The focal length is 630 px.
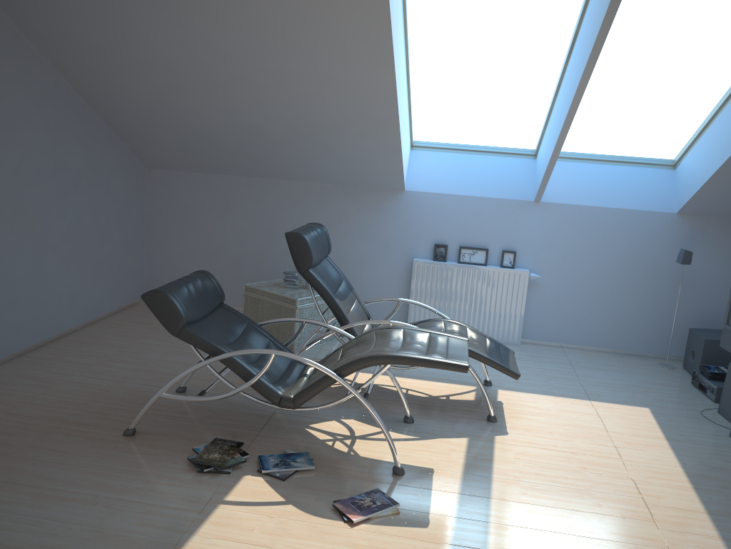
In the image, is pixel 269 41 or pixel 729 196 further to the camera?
pixel 729 196

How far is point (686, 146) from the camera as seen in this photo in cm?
615

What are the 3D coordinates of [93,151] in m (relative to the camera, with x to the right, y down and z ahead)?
(-2.57, -1.16, 6.00)

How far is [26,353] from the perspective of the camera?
5307 millimetres

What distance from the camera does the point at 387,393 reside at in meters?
5.03

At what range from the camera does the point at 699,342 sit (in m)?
5.96

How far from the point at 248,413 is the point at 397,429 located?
1.06 metres

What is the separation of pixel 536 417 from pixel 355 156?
9.55 feet

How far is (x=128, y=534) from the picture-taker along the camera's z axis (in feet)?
9.89

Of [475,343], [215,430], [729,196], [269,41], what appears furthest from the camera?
[729,196]

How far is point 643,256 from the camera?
6.42 metres

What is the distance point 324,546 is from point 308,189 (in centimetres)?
439

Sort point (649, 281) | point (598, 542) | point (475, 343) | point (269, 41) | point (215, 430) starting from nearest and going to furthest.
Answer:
point (598, 542)
point (215, 430)
point (269, 41)
point (475, 343)
point (649, 281)

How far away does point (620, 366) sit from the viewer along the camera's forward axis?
244 inches

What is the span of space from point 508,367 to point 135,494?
2.67 m

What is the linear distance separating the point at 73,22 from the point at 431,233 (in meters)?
3.78

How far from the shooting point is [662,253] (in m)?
6.38

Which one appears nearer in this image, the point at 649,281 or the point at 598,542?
the point at 598,542

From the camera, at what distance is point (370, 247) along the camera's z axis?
6.81 meters

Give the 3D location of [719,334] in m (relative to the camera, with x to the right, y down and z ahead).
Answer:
(3.37, 0.57, 6.03)

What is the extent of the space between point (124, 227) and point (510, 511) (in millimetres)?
4984

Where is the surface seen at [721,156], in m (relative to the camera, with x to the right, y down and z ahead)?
(3.01, -1.00, 5.35)

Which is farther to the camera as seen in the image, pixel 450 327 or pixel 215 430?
pixel 450 327
